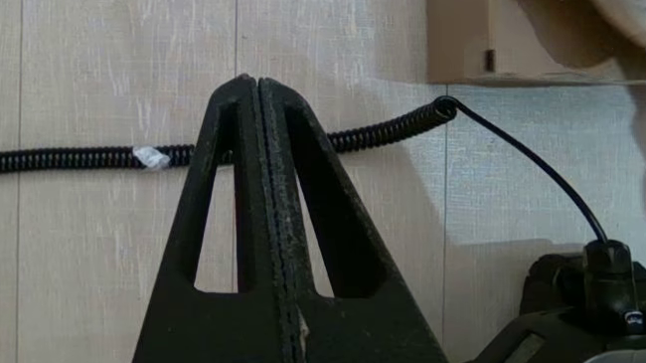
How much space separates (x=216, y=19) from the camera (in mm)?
611

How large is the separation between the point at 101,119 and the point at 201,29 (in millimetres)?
130

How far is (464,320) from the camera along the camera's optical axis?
68.2cm

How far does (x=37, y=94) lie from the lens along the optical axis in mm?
578

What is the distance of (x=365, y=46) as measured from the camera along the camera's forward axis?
0.65 meters

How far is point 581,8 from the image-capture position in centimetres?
67.8

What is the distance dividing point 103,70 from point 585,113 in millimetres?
477

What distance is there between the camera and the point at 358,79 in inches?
25.41

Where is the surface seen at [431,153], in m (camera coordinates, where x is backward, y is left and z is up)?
(-0.666, -0.102, 0.029)

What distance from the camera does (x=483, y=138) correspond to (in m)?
0.68

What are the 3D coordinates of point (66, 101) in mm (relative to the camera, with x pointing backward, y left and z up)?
(-585, 246, 75)

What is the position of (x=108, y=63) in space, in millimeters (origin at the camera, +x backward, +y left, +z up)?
(-591, 206, 113)

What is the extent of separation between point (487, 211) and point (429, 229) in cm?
6.0

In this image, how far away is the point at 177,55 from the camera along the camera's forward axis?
0.61m

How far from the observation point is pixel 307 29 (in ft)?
2.07

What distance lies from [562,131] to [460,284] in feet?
0.60

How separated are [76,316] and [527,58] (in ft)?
1.66

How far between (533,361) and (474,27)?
0.868 feet
